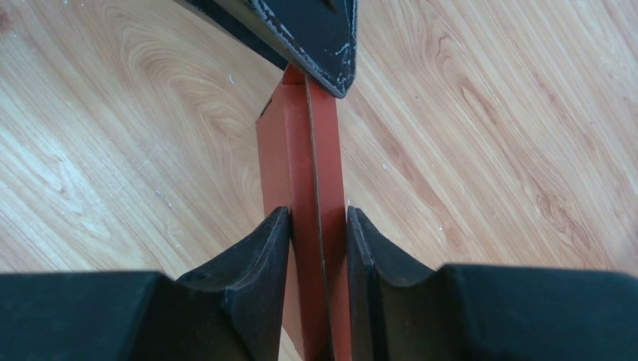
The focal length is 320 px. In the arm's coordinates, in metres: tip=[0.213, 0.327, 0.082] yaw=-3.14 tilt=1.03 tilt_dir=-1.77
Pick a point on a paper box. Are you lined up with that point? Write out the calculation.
Paper box: pixel (305, 150)
Spot straight below the gripper: (302, 217)
Offset right in the picture ≈ -0.003 m
Offset up in the picture ≈ 0.028 m
Picture right, in the arm's axes = (cos(yaw), sin(yaw)) = (cos(-3.14), sin(-3.14)) = (-1.000, -0.002)
Picture up, in the arm's axes = (-sin(yaw), cos(yaw)) = (0.002, -1.000)
Move = offset right · picture right + offset up · picture up = -0.003 · (-1.000, -0.002) + 0.028 · (0.002, -1.000) = (0.003, -0.028) m
Target = tip + move = (0.213, 0.327) + (0.003, -0.028) = (0.216, 0.299) m
Length of the move = √(0.003² + (-0.028)²) = 0.028 m
Lined up (within 0.02 m)? 0.028 ≥ 0.02, so no
